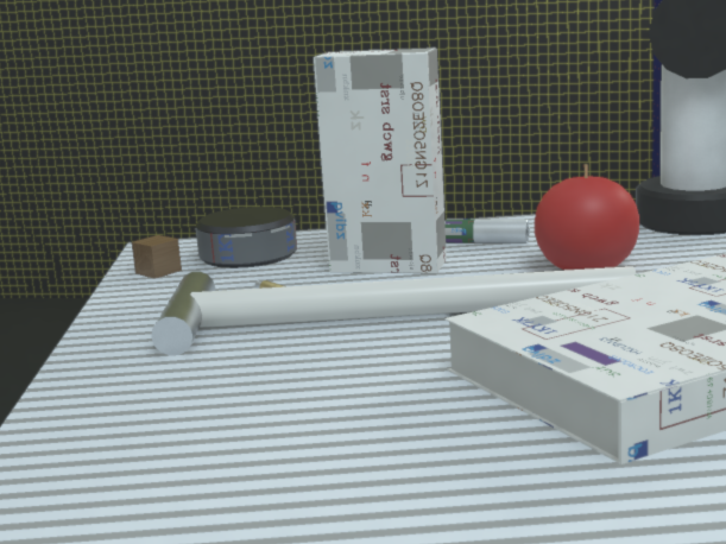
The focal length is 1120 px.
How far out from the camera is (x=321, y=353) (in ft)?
2.363

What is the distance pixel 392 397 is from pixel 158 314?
0.253 meters

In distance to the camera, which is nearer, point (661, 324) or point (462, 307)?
point (661, 324)

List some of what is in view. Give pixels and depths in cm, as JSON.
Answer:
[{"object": "can", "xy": [246, 236], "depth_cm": 92.6}, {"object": "box", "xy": [382, 160], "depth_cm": 86.7}, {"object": "hammer", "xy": [352, 301], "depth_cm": 76.9}, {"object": "cube", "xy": [156, 257], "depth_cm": 91.9}]

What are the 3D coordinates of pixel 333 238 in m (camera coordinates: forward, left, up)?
(0.895, 0.024, 0.027)

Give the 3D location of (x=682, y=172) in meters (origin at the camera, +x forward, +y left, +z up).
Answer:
(0.952, -0.271, 0.084)

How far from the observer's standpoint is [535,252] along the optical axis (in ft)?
3.035

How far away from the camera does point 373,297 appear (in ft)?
2.520

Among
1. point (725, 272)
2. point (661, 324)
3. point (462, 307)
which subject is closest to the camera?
point (661, 324)

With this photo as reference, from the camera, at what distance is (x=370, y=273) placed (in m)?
0.895

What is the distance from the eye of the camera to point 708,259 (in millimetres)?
752

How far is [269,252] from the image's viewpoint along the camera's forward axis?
935 mm

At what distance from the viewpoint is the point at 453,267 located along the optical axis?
89.6 centimetres

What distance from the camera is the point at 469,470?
542 millimetres

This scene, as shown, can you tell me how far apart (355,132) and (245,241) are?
0.137 m

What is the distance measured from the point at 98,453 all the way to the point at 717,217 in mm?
571

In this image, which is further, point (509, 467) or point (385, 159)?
point (385, 159)

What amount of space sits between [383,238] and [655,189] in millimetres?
253
